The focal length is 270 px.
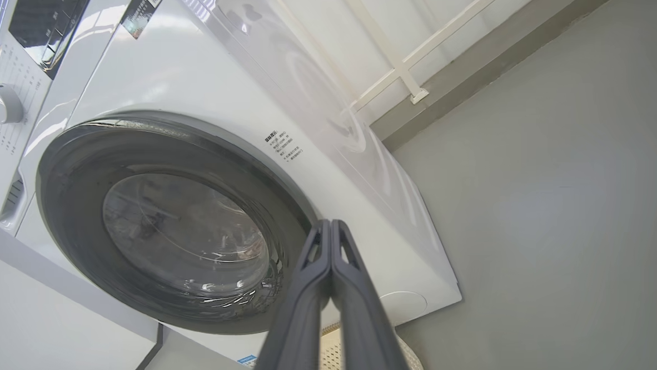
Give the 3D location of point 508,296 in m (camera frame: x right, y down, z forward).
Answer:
(0.317, 0.197, 0.477)

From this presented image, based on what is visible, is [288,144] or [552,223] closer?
[288,144]

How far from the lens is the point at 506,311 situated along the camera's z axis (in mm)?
464

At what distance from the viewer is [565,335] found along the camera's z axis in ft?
1.258

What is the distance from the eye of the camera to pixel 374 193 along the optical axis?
42.8cm

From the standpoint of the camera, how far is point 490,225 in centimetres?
60.1

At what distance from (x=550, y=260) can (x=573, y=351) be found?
15.0cm

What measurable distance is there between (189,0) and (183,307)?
0.533 m

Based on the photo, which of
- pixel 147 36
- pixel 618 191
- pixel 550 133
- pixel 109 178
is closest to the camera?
pixel 147 36

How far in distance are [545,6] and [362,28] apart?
62.2cm

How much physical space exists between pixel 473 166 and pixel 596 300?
0.437 meters

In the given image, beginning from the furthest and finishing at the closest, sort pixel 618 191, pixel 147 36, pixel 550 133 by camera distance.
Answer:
pixel 550 133, pixel 618 191, pixel 147 36

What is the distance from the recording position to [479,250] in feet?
1.897

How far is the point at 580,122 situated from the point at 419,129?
19.09 inches

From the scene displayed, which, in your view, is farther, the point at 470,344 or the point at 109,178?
the point at 470,344

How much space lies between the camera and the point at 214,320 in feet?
1.776

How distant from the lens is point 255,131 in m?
0.348

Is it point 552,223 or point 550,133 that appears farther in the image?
point 550,133

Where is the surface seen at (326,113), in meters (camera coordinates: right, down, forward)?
(-0.001, -0.124, 0.472)

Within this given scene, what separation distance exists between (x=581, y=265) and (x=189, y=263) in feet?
2.294

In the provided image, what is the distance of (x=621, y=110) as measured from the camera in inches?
21.76

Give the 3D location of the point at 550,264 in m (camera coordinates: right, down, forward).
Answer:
(0.381, 0.136, 0.461)

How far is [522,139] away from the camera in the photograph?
701 mm
